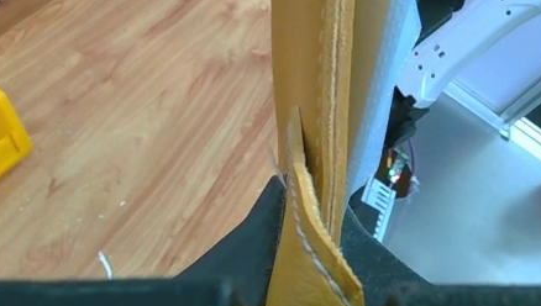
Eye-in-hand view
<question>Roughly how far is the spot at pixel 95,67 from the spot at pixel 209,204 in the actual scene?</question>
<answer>22.1 centimetres or so.</answer>
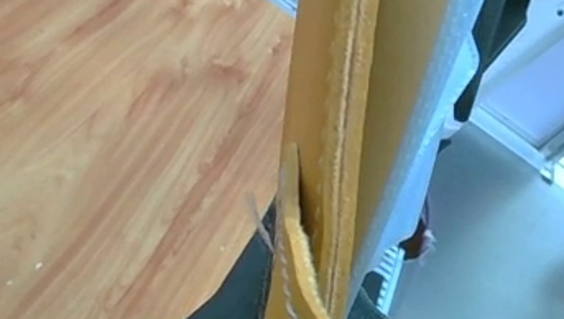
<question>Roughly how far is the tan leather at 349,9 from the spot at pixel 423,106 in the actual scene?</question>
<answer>1.9 centimetres or so.</answer>
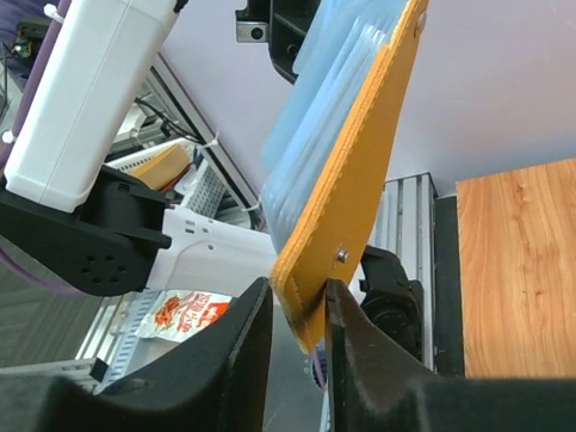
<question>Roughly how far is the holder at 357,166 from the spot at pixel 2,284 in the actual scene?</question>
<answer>331.9 centimetres or so.</answer>
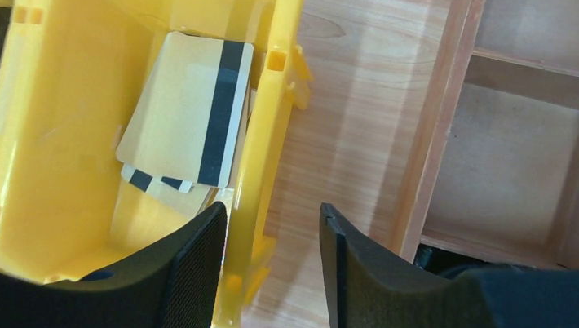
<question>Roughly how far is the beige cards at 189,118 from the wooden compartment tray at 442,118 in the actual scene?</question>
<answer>13.7 centimetres or so.</answer>
